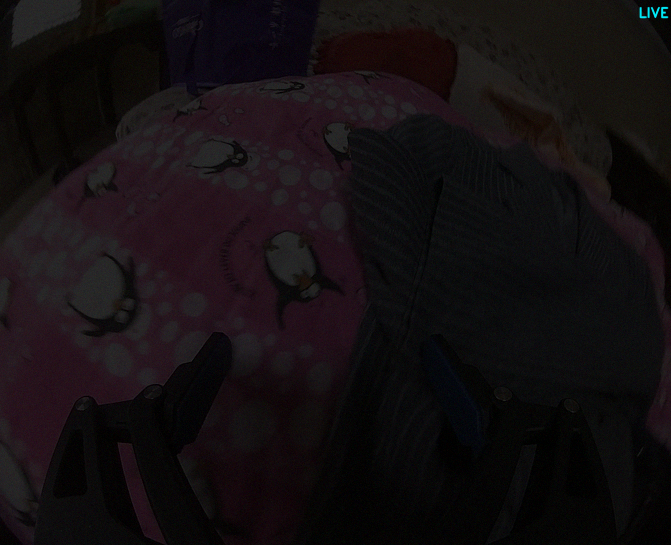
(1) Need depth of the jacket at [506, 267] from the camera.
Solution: 13.7 cm
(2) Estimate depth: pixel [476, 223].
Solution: 14.8 cm
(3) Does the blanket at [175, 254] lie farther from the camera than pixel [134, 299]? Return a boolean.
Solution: true
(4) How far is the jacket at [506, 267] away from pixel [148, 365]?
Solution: 19.7 cm
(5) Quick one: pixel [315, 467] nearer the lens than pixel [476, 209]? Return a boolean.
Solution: true
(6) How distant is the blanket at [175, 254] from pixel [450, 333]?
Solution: 15.3 cm
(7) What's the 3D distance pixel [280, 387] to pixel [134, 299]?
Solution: 8.9 cm
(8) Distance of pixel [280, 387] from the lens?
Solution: 11.3 cm
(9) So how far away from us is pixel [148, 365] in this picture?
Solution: 10.0 cm
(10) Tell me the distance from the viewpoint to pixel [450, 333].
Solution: 12.3 cm
